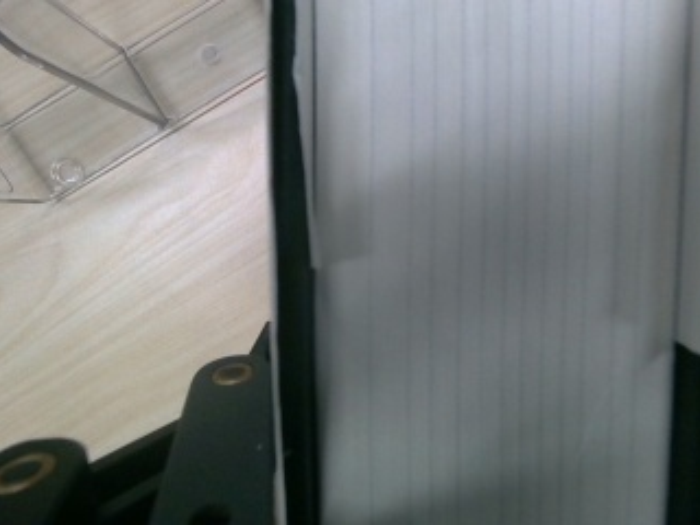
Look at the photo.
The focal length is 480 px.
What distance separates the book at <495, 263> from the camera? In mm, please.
Maybe 59 millimeters.
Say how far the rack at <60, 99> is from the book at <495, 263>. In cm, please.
roughly 28.1 centimeters
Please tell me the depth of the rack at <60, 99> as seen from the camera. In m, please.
I'd estimate 0.265 meters.
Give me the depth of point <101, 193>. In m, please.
Looks like 0.269 meters.
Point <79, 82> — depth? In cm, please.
Approximately 19.3 centimeters.
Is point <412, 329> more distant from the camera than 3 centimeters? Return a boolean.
true
